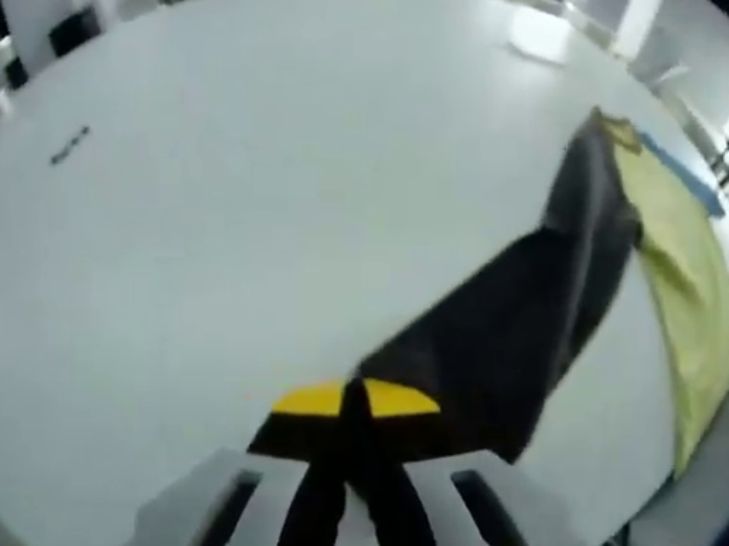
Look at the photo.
1. Ranking the surface at (423, 81) and the black sleeve located at (524, 306) by distance from the camera, which comes out farther?
The surface at (423, 81) lies farther out.
2. Please compare the surface at (228, 85) and the surface at (271, 198) and say which is nearer to the camera.
The surface at (271, 198) is the nearer one.
3. Distance of the surface at (313, 292) from camera < 120 mm?
Nope
